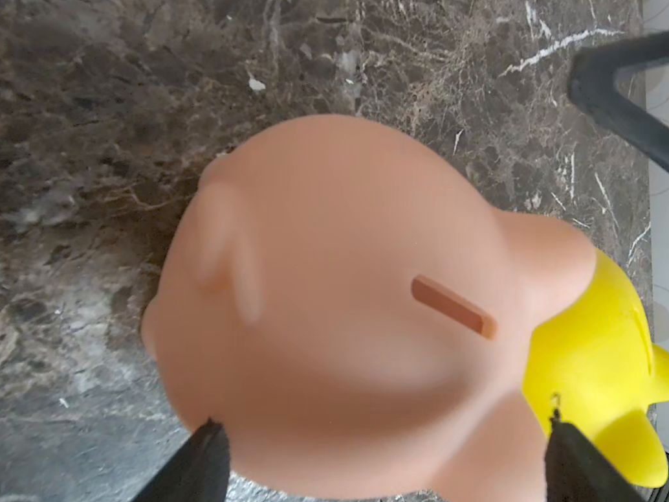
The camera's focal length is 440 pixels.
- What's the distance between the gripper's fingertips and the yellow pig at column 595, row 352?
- roughly 0.130m
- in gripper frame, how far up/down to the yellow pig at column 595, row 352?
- down: 0.051m
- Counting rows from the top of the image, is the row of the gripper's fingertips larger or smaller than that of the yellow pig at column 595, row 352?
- larger
